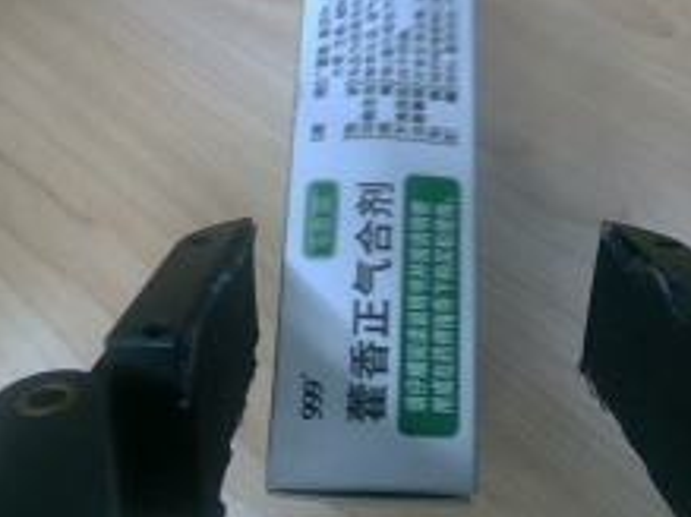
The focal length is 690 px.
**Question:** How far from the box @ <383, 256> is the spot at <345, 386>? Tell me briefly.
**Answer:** A string stretched from the spot at <345, 386> to the box @ <383, 256> would measure 1.9 cm.

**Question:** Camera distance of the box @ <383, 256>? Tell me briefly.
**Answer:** The camera sees the box @ <383, 256> at a depth of 9.6 cm.

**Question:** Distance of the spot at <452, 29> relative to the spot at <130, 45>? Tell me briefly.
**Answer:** The estimated distance from the spot at <452, 29> to the spot at <130, 45> is 13.8 cm.

